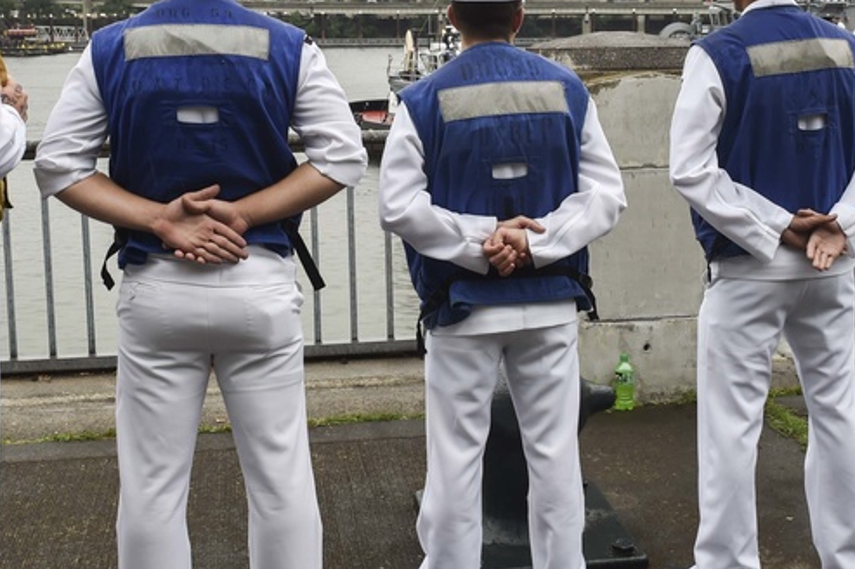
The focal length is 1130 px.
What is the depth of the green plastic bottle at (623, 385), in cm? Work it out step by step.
Endpoints: (622, 353), (625, 411)
Real size ≈ 24.7 cm
Size in the image = √((625 − 622)² + (411 − 353)²) = 58 px
Distance from the camera = focal length × real size ÷ size in the image = 1130 × 24.7 ÷ 58 = 481.2 cm
